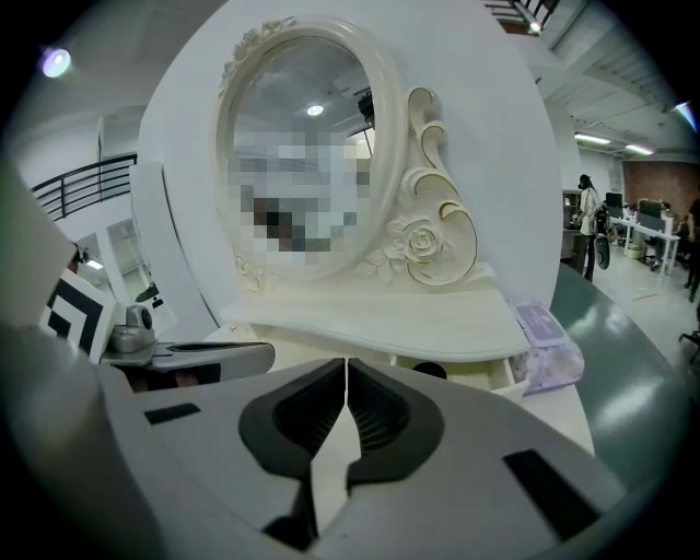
Between point (327, 349) and point (224, 154), what's the distance (centimeters)? No need to be exact. Just the number.

62

Between point (304, 228) and point (448, 153), what's the distance (centimeters)? No need to be exact. Just the number.

30

Between point (339, 172) and point (363, 336), what's the distance (centimeters)? No need to be exact. Just the number.

28

From this vantage point, how far off is point (445, 249) (centimeters)? No need to be exact. Just the number.

23

Which would the camera see as farther away: point (304, 228) or point (339, 172)?

point (304, 228)

What distance separates point (327, 349) from the camera (centimeters)? No need to be exact. Just the number.

34

